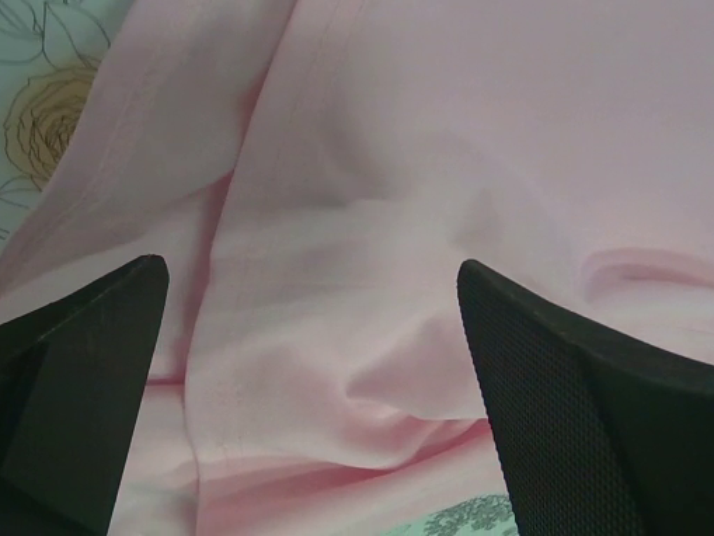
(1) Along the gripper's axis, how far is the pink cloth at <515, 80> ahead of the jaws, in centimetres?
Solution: Around 6.6 centimetres to go.
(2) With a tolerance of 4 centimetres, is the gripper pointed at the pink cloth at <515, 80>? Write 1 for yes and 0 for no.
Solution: 0
